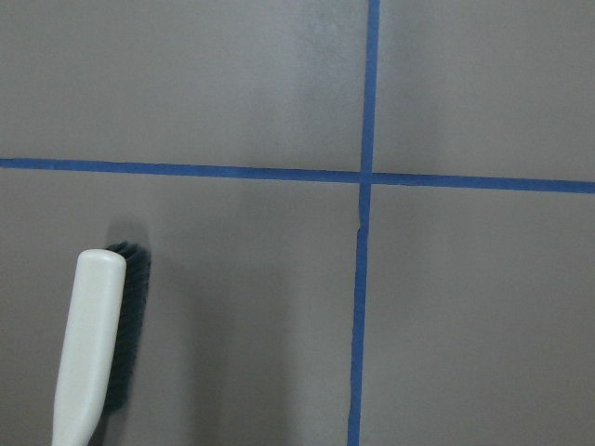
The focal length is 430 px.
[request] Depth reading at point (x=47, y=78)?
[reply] 40.3 cm.
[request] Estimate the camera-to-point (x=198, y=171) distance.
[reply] 38.9 cm.
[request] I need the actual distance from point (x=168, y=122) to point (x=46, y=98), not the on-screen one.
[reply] 12.1 cm.
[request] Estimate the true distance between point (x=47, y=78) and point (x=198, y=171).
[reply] 17.1 cm.
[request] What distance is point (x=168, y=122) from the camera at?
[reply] 39.3 cm.
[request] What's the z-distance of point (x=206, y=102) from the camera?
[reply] 39.1 cm.
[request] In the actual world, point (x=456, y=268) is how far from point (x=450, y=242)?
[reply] 2.2 cm.
